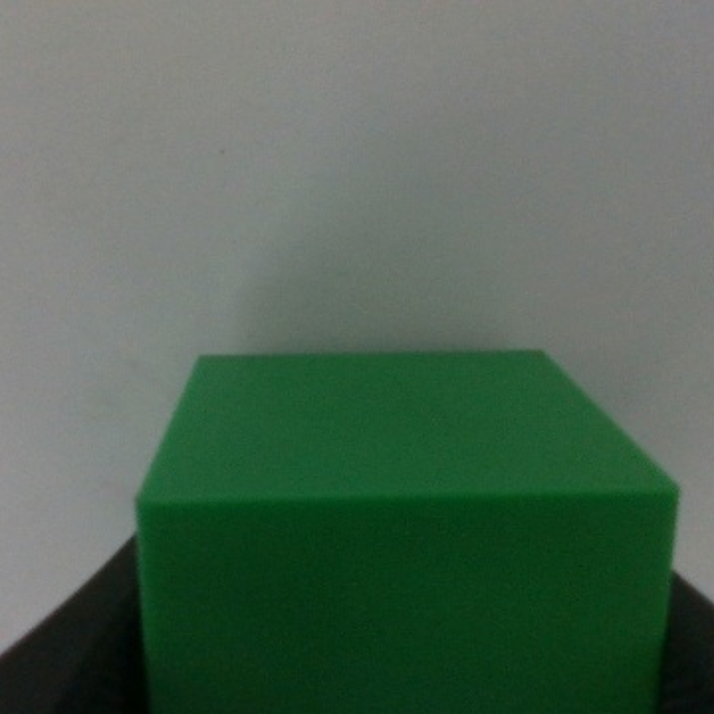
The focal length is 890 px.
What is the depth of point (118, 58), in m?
0.131
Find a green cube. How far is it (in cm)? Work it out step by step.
Pixel: (407, 508)
Opposite edges: (139, 532), (673, 532)
Span in the image = 673 − 139 = 534 px
Real span ≈ 5.3 cm
Depth = focal length × real span / span in the image = 890 × 5.3 / 534 = 8.8 cm
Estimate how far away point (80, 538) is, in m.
0.149
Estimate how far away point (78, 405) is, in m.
0.143
